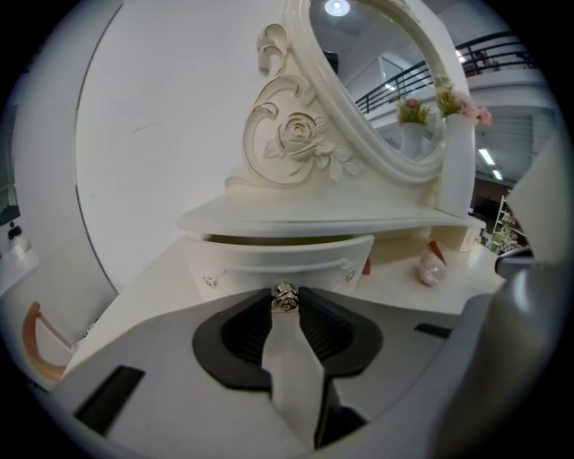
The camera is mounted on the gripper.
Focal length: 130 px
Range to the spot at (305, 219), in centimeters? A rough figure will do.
10 cm

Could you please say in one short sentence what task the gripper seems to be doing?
The gripper seems to be opening or closing a drawer by its knob.

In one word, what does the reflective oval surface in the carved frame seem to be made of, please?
Glass

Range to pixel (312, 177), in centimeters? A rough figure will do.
21 cm

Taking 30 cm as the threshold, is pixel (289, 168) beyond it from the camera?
Nope

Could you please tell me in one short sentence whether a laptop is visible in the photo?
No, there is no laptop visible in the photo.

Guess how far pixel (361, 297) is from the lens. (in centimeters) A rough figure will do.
14 cm

